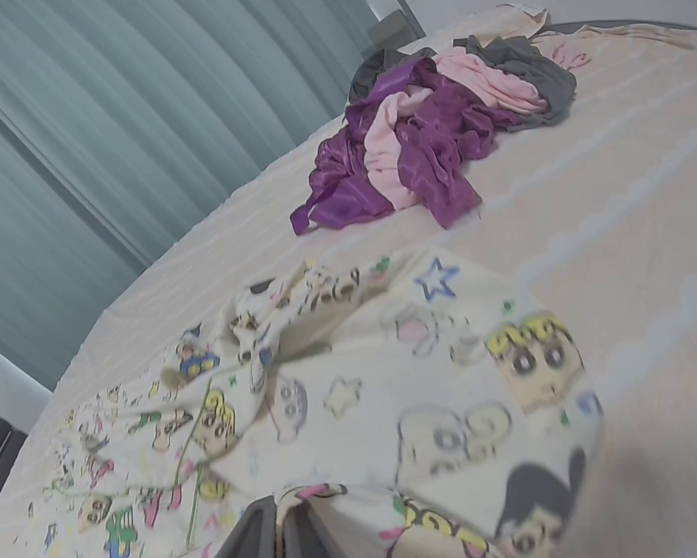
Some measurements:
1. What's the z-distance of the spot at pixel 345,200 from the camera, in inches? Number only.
13.5
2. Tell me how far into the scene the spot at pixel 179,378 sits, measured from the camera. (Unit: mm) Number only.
211
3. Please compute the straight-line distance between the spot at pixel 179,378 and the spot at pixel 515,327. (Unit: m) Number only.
0.235
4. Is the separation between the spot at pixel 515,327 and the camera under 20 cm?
yes
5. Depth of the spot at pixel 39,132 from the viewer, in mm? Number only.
972
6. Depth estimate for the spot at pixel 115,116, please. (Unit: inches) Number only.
43.5
